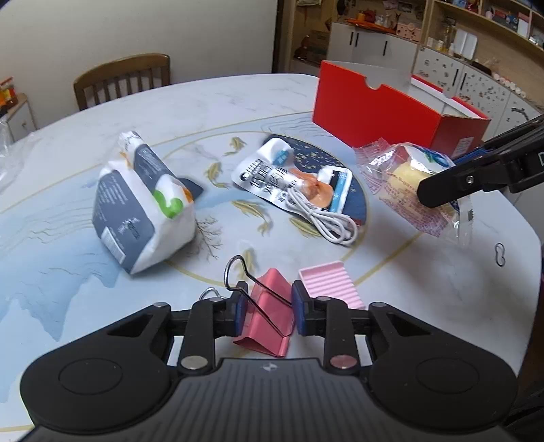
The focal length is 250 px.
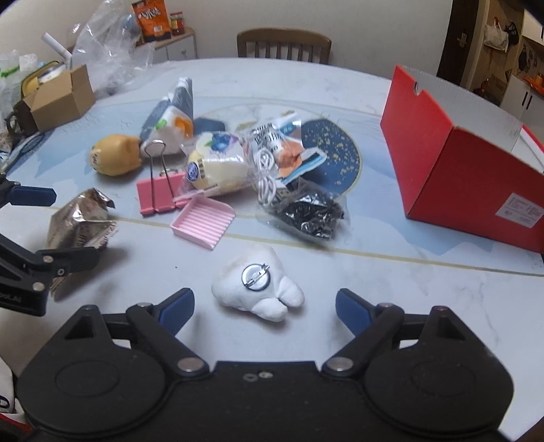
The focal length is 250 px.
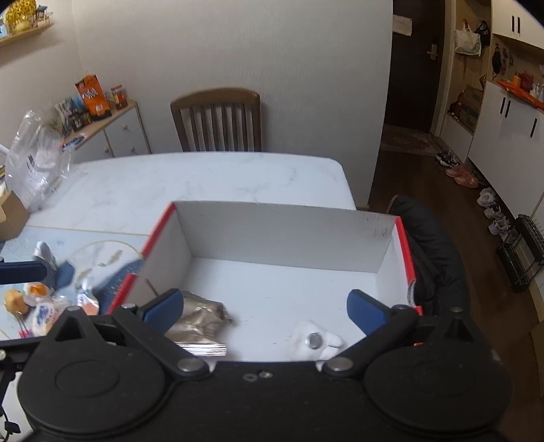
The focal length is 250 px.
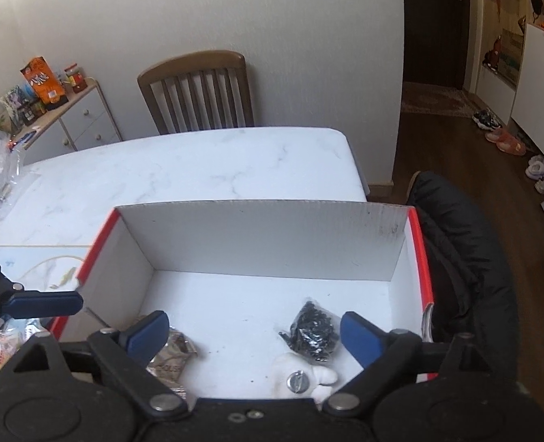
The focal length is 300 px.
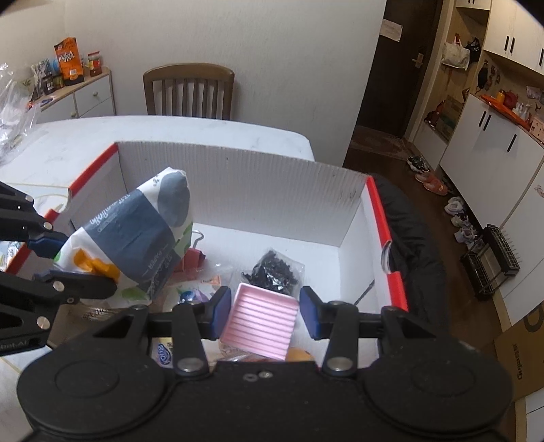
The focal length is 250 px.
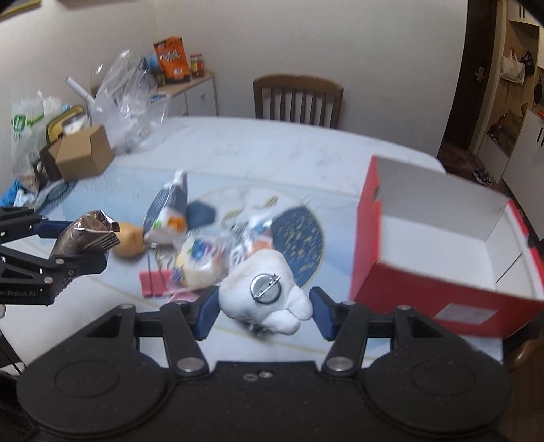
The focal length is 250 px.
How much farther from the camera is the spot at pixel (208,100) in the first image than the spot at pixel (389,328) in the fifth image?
37.2 cm
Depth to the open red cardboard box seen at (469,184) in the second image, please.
roughly 17.2 cm
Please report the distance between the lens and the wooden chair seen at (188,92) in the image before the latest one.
roughly 105.8 cm
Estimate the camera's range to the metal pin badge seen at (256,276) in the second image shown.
roughly 16.0 cm
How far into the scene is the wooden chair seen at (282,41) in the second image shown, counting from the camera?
roughly 96.6 cm
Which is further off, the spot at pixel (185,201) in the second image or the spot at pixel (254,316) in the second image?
the spot at pixel (185,201) in the second image
